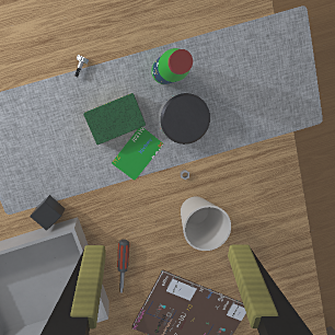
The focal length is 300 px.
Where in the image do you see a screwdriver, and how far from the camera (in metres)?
(123, 261), 0.560 metres

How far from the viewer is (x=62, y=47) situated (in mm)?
478

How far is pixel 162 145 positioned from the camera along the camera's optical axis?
0.543 meters

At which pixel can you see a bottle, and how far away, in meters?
[172, 66], 0.381 meters

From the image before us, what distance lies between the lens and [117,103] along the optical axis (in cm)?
48.7

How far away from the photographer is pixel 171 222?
581 mm

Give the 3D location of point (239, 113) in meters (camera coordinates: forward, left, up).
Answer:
(0.553, -0.126, 0.098)

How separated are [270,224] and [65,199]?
0.400m

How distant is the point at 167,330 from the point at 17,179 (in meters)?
0.421

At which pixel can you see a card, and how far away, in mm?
(137, 153), 538 mm

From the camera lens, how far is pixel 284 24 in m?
0.531

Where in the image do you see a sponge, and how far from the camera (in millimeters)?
[114,118], 492 millimeters

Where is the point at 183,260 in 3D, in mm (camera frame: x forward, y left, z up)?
(603, -29, -181)

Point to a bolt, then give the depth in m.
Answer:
[80, 64], 0.476 m

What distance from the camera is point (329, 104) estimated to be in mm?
1304

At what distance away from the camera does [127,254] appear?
561 mm

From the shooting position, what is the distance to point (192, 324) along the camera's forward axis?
628 mm

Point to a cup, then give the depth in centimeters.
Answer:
[204,223], 57.8 centimeters
